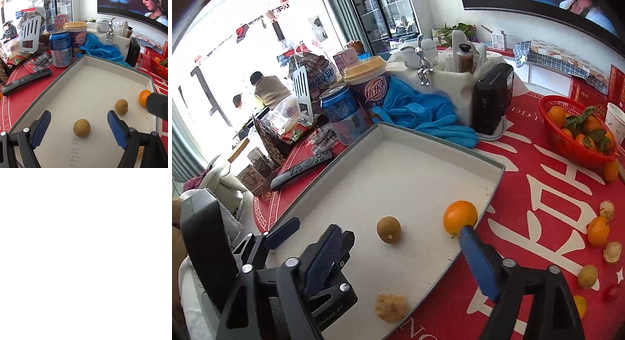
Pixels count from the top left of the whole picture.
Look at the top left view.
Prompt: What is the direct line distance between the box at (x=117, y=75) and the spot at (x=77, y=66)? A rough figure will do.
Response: About 11 cm, straight-line.

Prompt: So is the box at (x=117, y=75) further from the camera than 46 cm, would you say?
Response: no

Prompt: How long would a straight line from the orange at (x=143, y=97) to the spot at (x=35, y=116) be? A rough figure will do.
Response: approx 22 cm

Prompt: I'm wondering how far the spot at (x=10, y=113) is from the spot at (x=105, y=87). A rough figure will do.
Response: Looks like 23 cm.

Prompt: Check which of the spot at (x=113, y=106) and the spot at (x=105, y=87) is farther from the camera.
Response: The spot at (x=105, y=87) is more distant.

